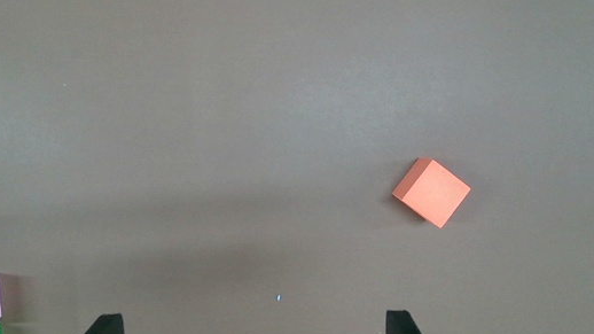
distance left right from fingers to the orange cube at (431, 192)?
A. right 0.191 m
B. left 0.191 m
A. right 0.191 m

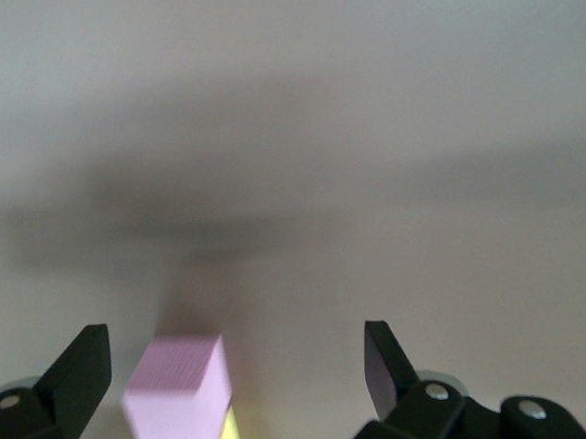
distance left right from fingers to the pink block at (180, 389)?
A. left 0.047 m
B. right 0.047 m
A. left 0.047 m

